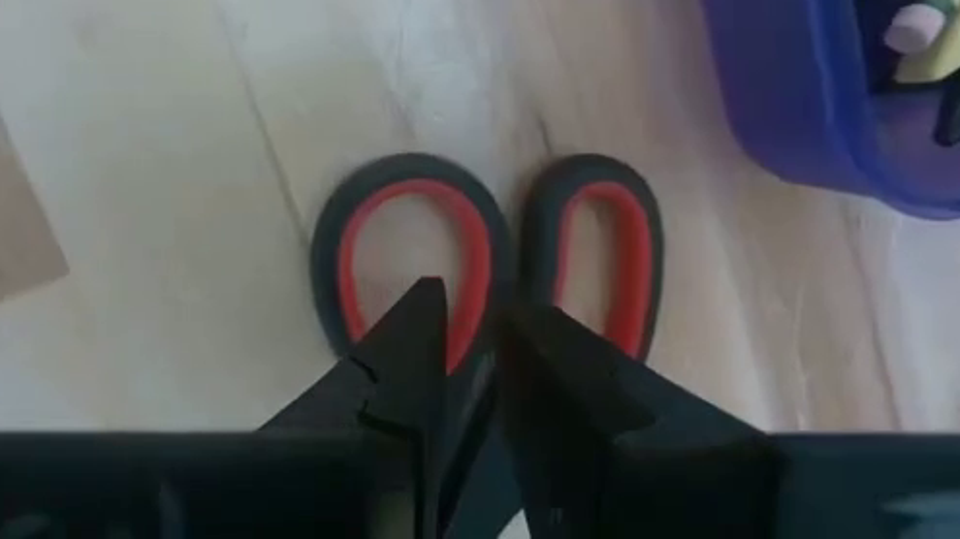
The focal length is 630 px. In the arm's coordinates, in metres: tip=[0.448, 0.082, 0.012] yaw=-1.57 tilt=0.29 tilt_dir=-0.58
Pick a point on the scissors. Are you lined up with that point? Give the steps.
Scissors: at (485, 258)
Going straight down, the gripper lands at: (449, 275)
Gap right in the picture ≈ 0.007 m
Gap up in the picture ≈ 0.004 m
Picture right, in the arm's axes = (cos(yaw), sin(yaw)) = (cos(-1.57), sin(-1.57)) = (0.001, -1.000)
Picture up, in the arm's axes = (-sin(yaw), cos(yaw)) = (1.000, 0.001)
Move = gap right · picture right + gap up · picture up = 0.007 · (0.001, -1.000) + 0.004 · (1.000, 0.001) = (0.004, -0.007) m
Target = tip + move = (0.448, 0.082) + (0.004, -0.007) = (0.452, 0.075) m
Distance to move = √(0.004² + (-0.007)²) = 0.008 m
Lined up (within 0.02 m)? 0.008 < 0.02, so yes
